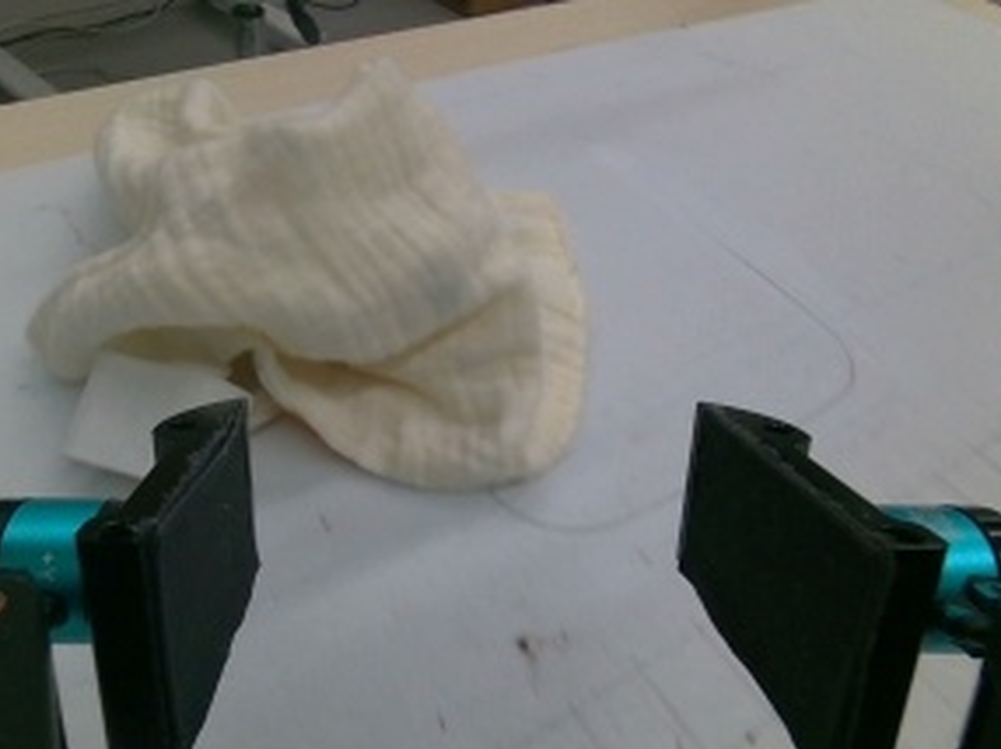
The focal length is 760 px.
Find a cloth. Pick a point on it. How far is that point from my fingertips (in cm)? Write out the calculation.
Where the fingertips would meet: pixel (460, 470), depth ≈ 11.4 cm
Cloth: pixel (327, 271), depth ≈ 19.0 cm
Forward = object depth - fingertip depth = 19.0 - 11.4 = 7.6 cm
Right of the fingertips ≈ -2.7 cm
Down from the fingertips ≈ -4.5 cm
Straight-line distance = √(forward² + right² + down²) = √(7.6² + (-2.7)² + (-4.5)²) = 9.2 cm
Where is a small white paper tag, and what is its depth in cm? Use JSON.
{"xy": [141, 393], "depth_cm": 19.6}
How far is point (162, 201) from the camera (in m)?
0.196
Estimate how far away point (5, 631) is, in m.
0.064
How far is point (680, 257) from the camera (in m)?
0.282
